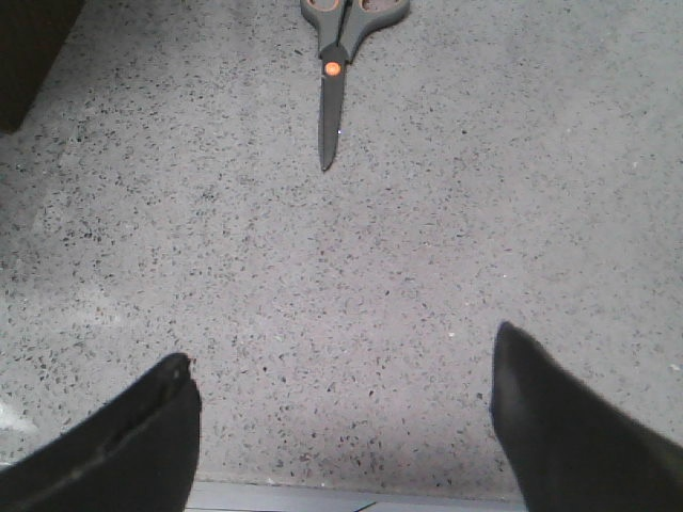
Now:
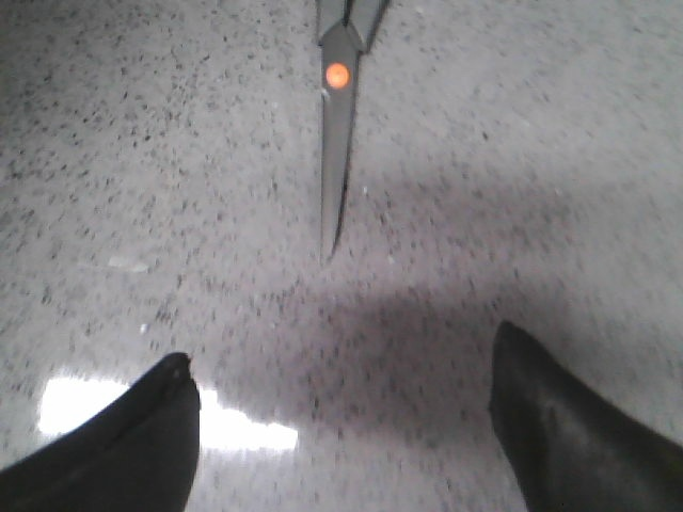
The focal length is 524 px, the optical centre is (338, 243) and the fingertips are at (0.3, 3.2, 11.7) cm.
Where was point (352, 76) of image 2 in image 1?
[342, 71]
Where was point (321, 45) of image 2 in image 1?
[321, 57]
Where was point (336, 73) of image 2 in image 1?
[331, 66]
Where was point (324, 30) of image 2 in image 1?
[323, 47]
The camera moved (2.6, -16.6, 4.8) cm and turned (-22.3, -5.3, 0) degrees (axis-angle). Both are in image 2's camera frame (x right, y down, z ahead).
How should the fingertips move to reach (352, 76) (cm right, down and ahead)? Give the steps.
Same point in image 1: (342, 71)
Lens distortion: small
With the camera's turn undone = (342, 71) rotated by (22.3, 5.3, 0) degrees = (398, -206)
Shift in y = -206 - 76 = -282 px
Pixels from centre = -206 - 243 = -449 px
Depth = (focal length * move down - pixels from centre * move ahead) / shift = (524 * (-16.6) - (-449) * 4.8) / (-282) = (-8698.4 - (-2155.2)) / (-282) = -6543.2 / (-282) = 23.2 cm
Right of the camera = (x - centre x) * depth / focal length = (352 - 338) * 23.2 / 524 = 0.6 cm
Down from the camera = (y - centre y) * depth / focal length = (76 - 243) * 23.2 / 524 = -7.4 cm
From the fingertips = (right, down, depth) - fingertips = (0.6, -7.4, 23.2) - (0.3, 3.2, 11.7) = (0.3, -10.6, 11.5) cm
Between the fingers? no
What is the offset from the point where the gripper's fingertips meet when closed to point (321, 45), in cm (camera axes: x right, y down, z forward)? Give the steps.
Same point in image 1: (321, 57)
Lens distortion: small
With the camera's turn undone = (321, 57) rotated by (22.3, 5.3, 0) degrees = (372, -227)
Shift in y = -227 - 45 = -272 px
Pixels from centre = -227 - 243 = -470 px
Depth = (focal length * move down - pixels from centre * move ahead) / shift = (524 * (-16.6) - (-470) * 4.8) / (-272) = (-8698.4 - (-2256)) / (-272) = -6442.4 / (-272) = 23.7 cm
Right of the camera = (x - centre x) * depth / focal length = (321 - 338) * 23.7 / 524 = -0.8 cm
Down from the camera = (y - centre y) * depth / focal length = (45 - 243) * 23.7 / 524 = -9.0 cm
From the fingertips = (right, down, depth) - fingertips = (-0.8, -9.0, 23.7) - (0.3, 3.2, 11.7) = (-1.1, -12.2, 12.0) cm
Between the fingers? no
